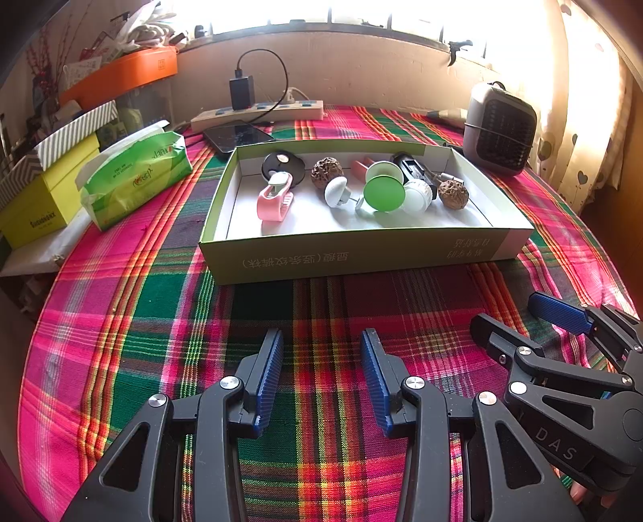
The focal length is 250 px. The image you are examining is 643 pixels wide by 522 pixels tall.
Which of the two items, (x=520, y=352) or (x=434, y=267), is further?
(x=434, y=267)

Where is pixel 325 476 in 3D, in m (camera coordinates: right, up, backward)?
(0.002, -0.090, -0.083)

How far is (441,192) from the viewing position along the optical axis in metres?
0.201

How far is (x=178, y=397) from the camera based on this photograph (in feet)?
0.336

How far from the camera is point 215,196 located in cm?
14.9

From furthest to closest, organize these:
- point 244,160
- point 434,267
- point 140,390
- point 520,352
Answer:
point 244,160 > point 434,267 > point 140,390 > point 520,352

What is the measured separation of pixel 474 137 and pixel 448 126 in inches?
9.25

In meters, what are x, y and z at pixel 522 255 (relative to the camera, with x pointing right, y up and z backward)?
(0.187, 0.017, -0.174)

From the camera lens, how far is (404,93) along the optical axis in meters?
0.471

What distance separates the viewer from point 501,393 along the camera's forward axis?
102 mm

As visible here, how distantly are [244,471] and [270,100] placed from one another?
2.115 ft

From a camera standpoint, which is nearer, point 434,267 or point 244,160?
point 434,267

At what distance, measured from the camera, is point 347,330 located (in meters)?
0.132

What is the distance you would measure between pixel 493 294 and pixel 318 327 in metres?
0.128

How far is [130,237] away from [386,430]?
9.63 inches

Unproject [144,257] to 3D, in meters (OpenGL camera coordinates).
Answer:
(-0.145, 0.013, -0.165)

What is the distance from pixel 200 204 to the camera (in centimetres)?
20.7

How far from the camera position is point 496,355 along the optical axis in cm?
9.8

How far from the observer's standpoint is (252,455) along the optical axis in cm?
8.8

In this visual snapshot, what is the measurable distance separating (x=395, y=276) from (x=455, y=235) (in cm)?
4.7

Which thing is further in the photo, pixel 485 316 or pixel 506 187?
pixel 506 187

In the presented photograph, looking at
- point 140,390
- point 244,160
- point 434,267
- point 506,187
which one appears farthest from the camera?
point 506,187

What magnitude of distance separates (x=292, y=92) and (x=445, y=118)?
13.26 inches
